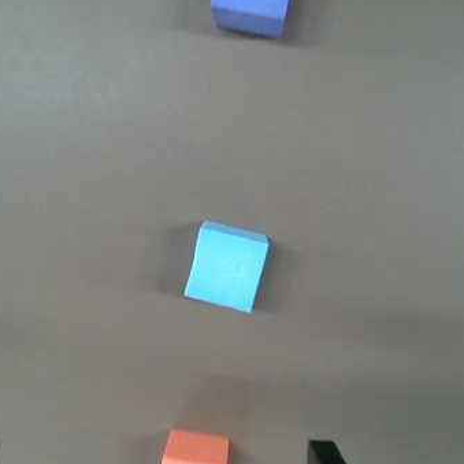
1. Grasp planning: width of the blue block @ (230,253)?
around 5.7 cm
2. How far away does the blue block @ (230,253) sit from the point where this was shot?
around 44.9 cm
